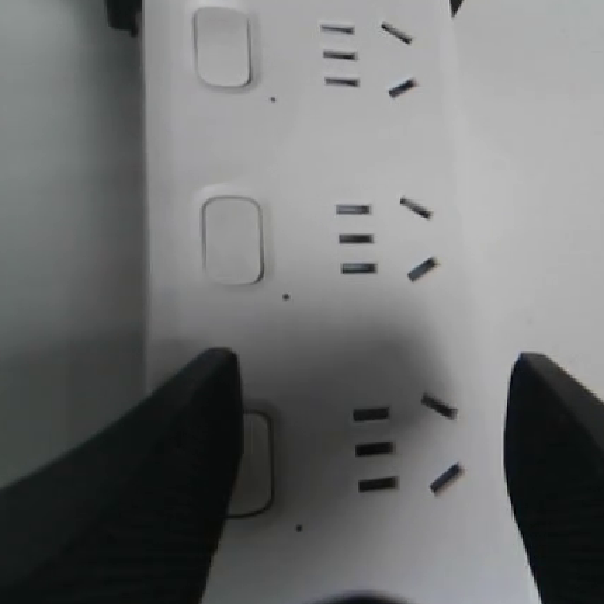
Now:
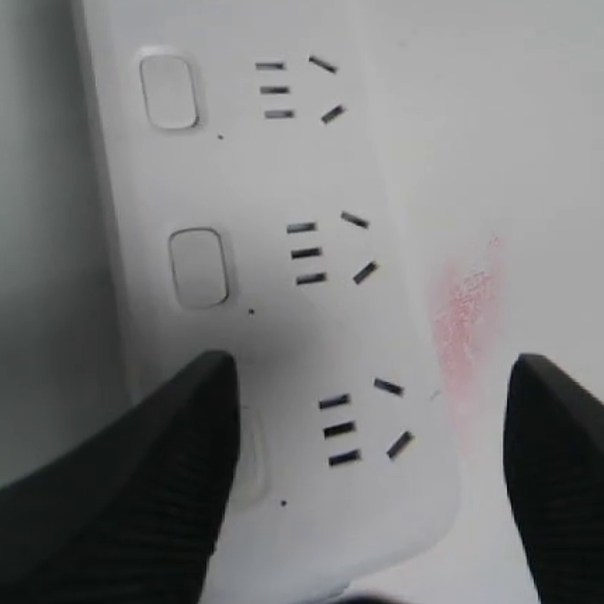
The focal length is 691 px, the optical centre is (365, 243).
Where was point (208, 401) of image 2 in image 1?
on the gripper
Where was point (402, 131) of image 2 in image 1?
hidden
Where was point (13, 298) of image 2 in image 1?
out of view
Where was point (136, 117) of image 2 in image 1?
hidden
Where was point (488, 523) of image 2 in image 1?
out of view
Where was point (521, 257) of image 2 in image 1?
out of view
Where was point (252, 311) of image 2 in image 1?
moved
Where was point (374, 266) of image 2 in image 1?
moved
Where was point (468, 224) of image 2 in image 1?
out of view
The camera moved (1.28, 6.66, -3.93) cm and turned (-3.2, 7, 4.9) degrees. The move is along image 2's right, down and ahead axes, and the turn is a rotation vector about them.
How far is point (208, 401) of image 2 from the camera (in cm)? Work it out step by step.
In image 1: it moves with the camera, so can't triangulate
Depth ≈ 9.9 cm
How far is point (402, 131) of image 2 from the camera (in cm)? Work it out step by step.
In image 1: hidden, so can't triangulate
Depth ≈ 22.5 cm
